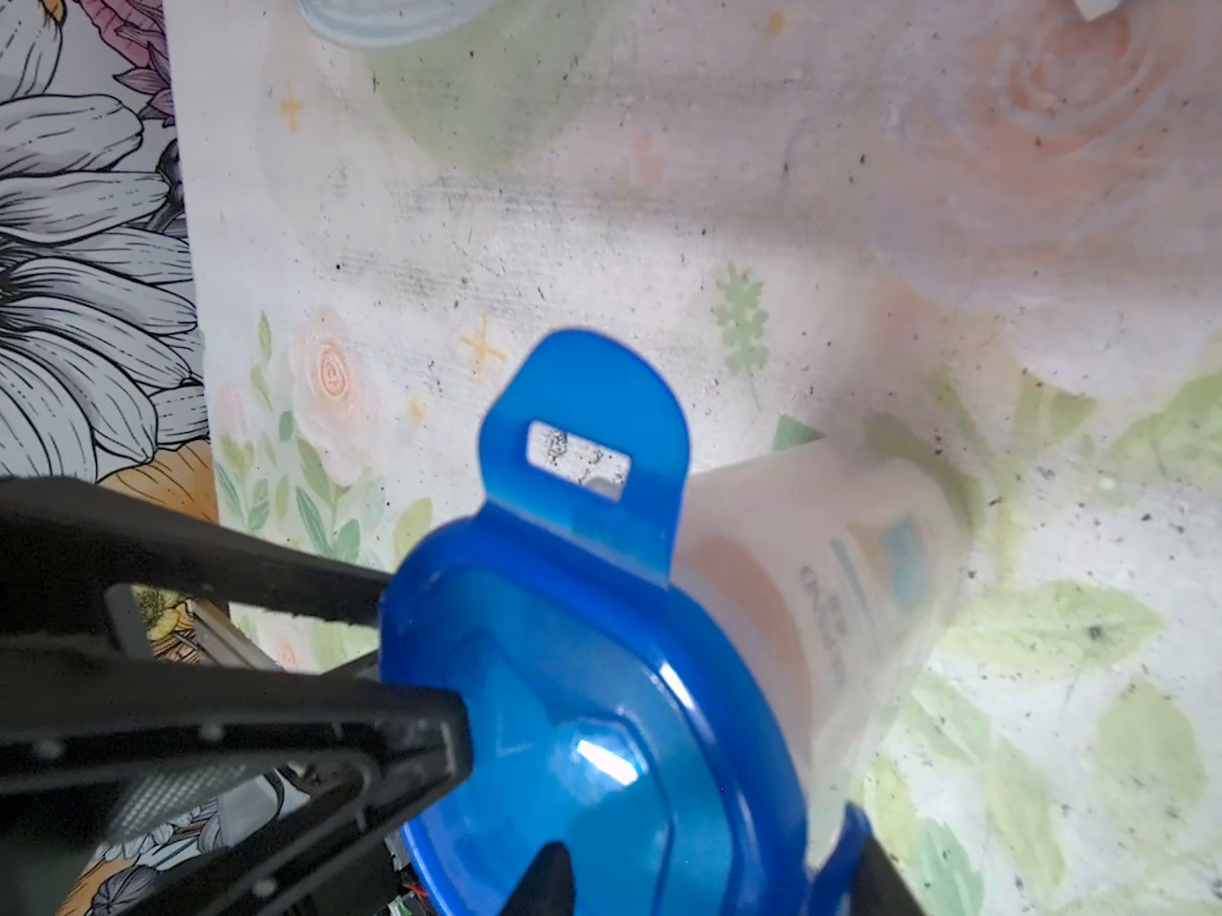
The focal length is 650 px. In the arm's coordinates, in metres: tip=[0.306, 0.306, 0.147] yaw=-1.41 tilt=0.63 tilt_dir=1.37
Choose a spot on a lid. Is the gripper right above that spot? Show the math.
Lid: at (634, 763)
Going straight down, the gripper lands at: (708, 864)
Error right in the image ~ -0.010 m
Error up in the image ~ 0.015 m
Image right, in the arm's axes = (cos(yaw), sin(yaw)) = (cos(-1.41), sin(-1.41)) = (0.160, -0.987)
Image up, in the arm's axes = (-sin(yaw), cos(yaw)) = (0.987, 0.160)
Move = error right * image right + error up * image up = -0.010 * (0.160, -0.987) + 0.015 * (0.987, 0.160) = (0.013, 0.012) m
New position = tip + move = (0.306, 0.306) + (0.013, 0.012) = (0.319, 0.318) m
Length of the move = sqrt(0.013**2 + 0.012**2) = 0.018 m
Lined up (within 0.02 m)? 0.018 < 0.02, so yes
